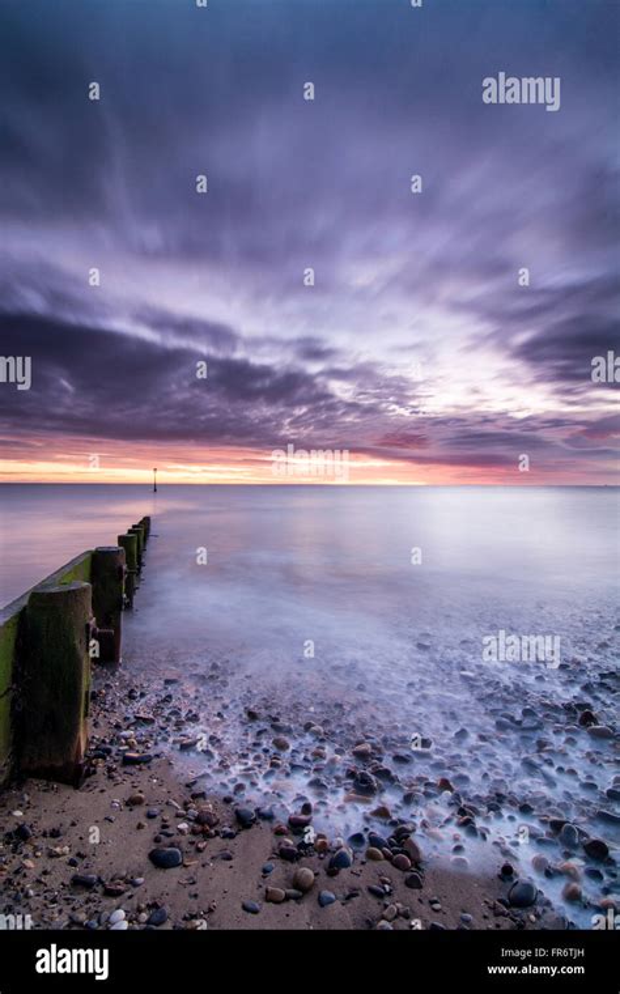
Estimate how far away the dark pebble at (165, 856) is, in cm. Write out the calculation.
Endpoints: (148, 857), (183, 857)
Physical size: about 25.3 cm
Size in the image = 183 - 148 = 35 px
Focal length: about 480 px
Distance from the camera = focal length * physical size / size in the image = 480 * 25.3 / 35 = 347.0 cm
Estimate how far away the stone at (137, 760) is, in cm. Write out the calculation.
Endpoints: (122, 759), (152, 759)
Physical size: about 30.6 cm
Size in the image = 152 - 122 = 30 px
Distance from the camera = focal length * physical size / size in the image = 480 * 30.6 / 30 = 489.6 cm
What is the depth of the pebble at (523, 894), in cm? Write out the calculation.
Endpoints: (507, 894), (537, 894)
Physical size: about 21.4 cm
Size in the image = 537 - 507 = 30 px
Distance from the camera = focal length * physical size / size in the image = 480 * 21.4 / 30 = 342.4 cm
